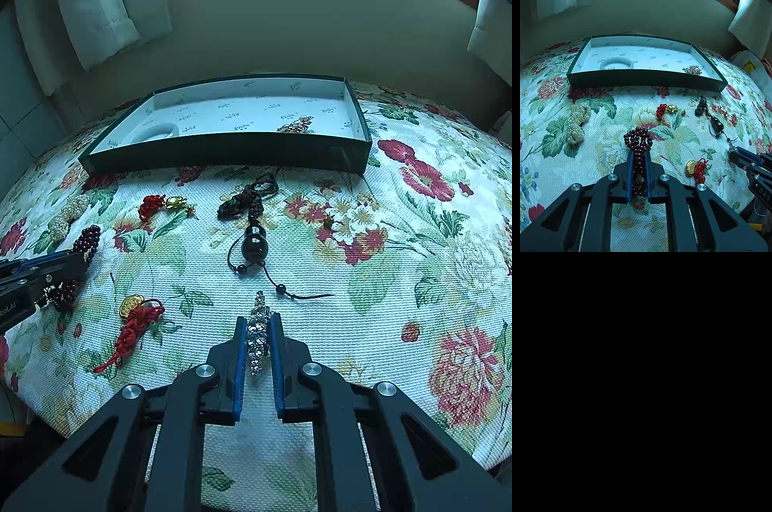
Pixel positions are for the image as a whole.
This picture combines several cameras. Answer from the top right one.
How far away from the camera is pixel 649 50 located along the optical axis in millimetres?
287

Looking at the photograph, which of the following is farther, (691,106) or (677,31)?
(677,31)

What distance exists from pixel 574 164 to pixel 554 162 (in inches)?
1.21

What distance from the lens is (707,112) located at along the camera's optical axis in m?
0.195

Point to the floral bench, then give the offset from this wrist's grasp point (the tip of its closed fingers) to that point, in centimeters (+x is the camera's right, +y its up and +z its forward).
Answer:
(542, 175), offset (-12.4, -3.0, -3.0)

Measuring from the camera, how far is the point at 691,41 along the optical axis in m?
0.520

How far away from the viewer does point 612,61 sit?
0.748 feet

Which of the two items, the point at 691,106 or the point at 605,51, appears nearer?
the point at 691,106

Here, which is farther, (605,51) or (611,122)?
(605,51)

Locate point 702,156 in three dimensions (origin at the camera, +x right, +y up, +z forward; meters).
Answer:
(0.082, -0.044, 0.153)

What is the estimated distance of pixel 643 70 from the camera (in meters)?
0.171

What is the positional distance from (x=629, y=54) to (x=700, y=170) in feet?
0.953

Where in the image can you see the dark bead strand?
(638, 139)

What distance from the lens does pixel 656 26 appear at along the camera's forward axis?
429 mm

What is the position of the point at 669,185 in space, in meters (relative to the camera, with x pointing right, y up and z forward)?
(0.016, -0.039, 0.071)

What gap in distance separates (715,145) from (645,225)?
151 mm

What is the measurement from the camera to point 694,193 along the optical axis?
6.7 centimetres

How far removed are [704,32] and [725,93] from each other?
524 mm

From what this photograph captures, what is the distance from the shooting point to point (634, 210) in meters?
0.106
